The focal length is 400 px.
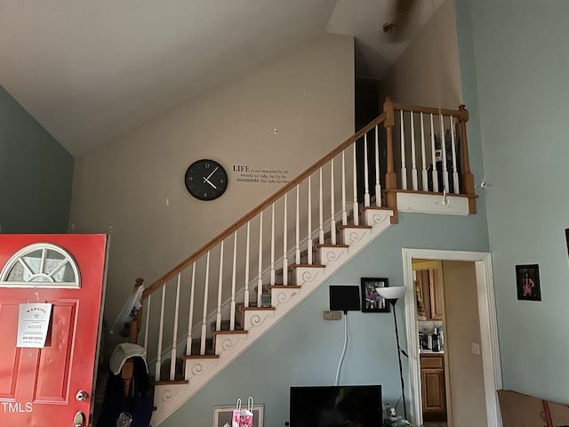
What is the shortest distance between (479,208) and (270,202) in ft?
6.84

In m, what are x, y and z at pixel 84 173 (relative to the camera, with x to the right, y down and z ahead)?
(-2.19, -0.43, 4.42)

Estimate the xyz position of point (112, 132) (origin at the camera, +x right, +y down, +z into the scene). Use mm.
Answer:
(-1890, -894, 4418)

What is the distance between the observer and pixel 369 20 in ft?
16.7

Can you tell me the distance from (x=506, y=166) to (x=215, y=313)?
10.5 feet

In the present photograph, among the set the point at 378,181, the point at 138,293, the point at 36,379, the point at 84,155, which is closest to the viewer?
the point at 36,379

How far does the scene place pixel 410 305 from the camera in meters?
3.61

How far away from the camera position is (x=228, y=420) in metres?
3.18

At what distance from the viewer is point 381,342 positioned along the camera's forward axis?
11.6 ft

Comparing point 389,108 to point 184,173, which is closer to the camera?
point 389,108

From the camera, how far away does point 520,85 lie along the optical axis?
3602mm

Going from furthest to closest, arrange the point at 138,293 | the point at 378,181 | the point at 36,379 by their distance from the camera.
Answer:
the point at 378,181, the point at 138,293, the point at 36,379

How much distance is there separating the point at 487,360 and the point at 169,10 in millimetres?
4197

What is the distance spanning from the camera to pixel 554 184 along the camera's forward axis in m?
3.20

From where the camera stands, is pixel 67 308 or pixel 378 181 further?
pixel 378 181

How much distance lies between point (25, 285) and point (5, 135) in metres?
1.27

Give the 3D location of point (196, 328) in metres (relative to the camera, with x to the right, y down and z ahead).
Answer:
(-0.91, 1.19, 4.16)

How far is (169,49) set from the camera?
3.79 metres

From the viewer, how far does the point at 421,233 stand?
12.4ft

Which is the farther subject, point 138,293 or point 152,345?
point 152,345

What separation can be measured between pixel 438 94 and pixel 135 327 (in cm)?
407

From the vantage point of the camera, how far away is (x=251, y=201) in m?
4.70

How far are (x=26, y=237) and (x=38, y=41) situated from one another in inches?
54.7
